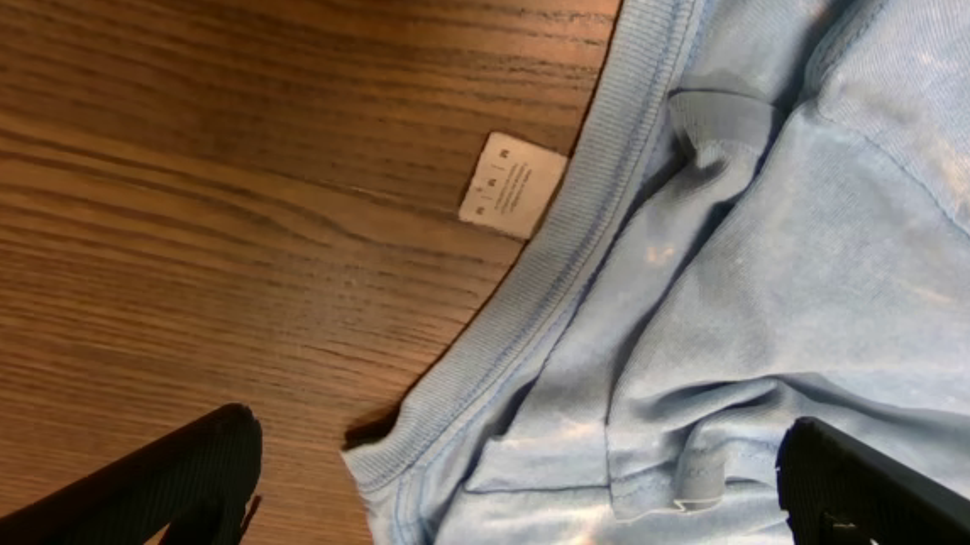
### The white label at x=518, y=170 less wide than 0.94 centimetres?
no

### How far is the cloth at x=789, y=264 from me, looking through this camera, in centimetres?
16.2 centimetres

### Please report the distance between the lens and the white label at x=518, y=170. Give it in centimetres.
15.1 centimetres

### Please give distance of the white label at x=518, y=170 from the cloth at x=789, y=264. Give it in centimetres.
8.5 centimetres

